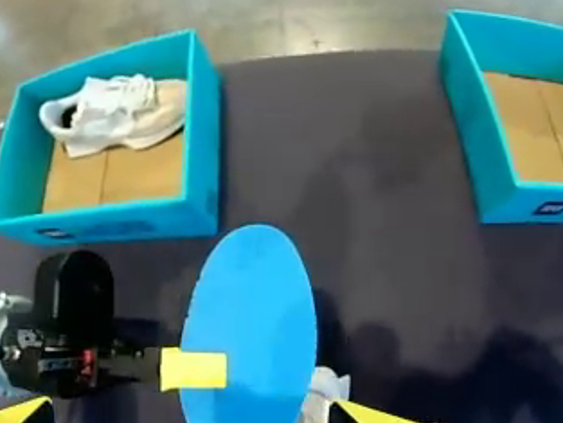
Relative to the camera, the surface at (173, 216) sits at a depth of 493 millimeters.
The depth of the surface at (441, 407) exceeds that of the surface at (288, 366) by 235 millimeters.
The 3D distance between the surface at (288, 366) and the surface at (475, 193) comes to 461 millimeters.
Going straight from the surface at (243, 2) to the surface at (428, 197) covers 1727 millimeters.
